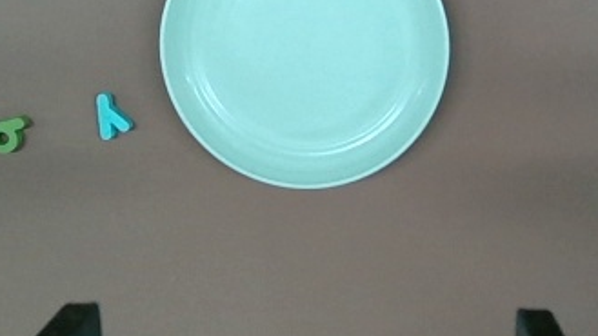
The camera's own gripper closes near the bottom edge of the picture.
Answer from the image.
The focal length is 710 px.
Quick one: fingertip distance to the green plate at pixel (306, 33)? Use a full sentence.
The straight-line distance between the gripper tips and the green plate is 34.8 cm.
